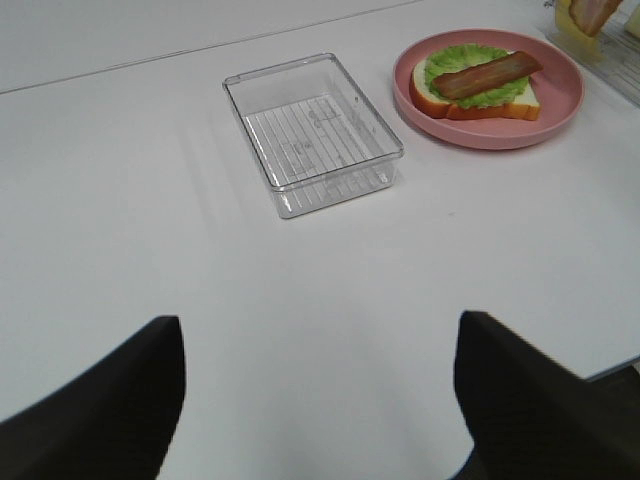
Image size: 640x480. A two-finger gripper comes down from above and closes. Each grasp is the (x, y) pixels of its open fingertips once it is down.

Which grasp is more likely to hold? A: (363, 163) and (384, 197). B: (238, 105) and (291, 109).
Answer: A

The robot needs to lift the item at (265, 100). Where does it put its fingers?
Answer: [[241, 161], [266, 153]]

